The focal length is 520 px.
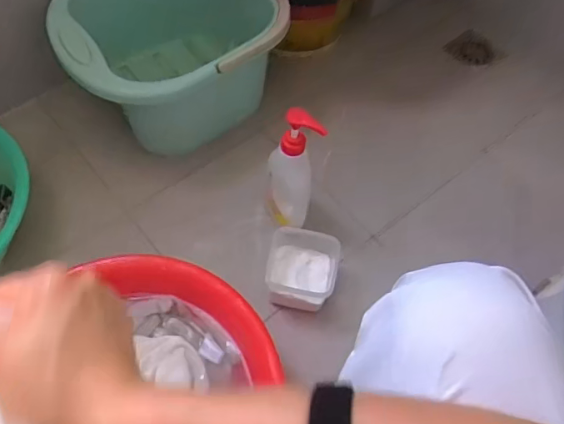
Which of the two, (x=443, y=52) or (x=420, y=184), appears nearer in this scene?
(x=420, y=184)

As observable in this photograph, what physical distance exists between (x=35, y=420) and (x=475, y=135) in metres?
0.940

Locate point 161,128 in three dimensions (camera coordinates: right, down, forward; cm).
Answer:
(-19.7, -13.6, 83.0)

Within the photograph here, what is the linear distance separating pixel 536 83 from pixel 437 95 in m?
0.203

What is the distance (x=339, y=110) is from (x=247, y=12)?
0.265 meters

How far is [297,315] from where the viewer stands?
0.802 meters

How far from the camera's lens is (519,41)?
1.106 m

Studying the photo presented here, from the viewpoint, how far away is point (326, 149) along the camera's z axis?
97.1cm

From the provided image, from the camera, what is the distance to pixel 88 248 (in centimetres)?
84.0

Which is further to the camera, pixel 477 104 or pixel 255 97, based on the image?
pixel 477 104

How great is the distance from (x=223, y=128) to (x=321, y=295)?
0.347 m

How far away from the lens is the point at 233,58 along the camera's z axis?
78.0 cm

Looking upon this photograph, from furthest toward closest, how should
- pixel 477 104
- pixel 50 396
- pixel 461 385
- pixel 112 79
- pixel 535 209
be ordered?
pixel 477 104 > pixel 535 209 > pixel 112 79 > pixel 461 385 > pixel 50 396

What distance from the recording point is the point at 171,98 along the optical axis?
804 mm

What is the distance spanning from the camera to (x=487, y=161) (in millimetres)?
962

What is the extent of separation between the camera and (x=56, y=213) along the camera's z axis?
0.854 m

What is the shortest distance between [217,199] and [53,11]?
1.307 feet

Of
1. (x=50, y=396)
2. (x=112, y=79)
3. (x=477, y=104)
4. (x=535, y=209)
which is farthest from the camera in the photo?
(x=477, y=104)

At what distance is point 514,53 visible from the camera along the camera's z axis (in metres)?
1.119

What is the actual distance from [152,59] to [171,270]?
1.698 ft

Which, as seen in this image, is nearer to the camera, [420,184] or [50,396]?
[50,396]

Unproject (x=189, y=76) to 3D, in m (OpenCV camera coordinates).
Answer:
(-0.143, -0.208, 0.787)

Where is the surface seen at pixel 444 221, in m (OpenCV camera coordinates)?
(0.283, 0.017, 0.916)
